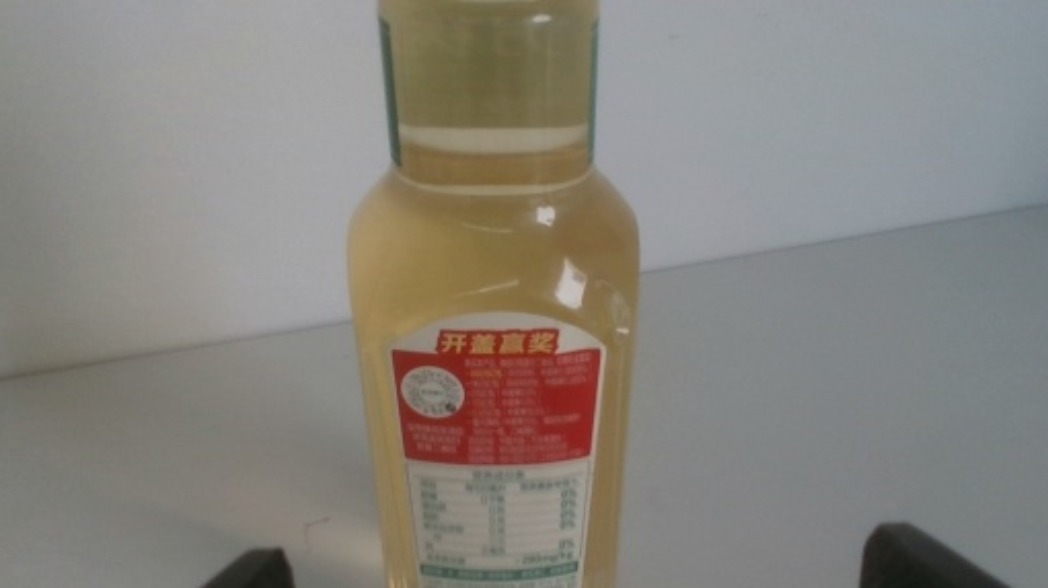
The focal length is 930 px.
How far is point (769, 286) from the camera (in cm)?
46.3
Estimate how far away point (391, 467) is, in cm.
21.9
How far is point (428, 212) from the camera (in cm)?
19.2
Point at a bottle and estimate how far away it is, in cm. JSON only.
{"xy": [492, 235], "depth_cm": 18.9}
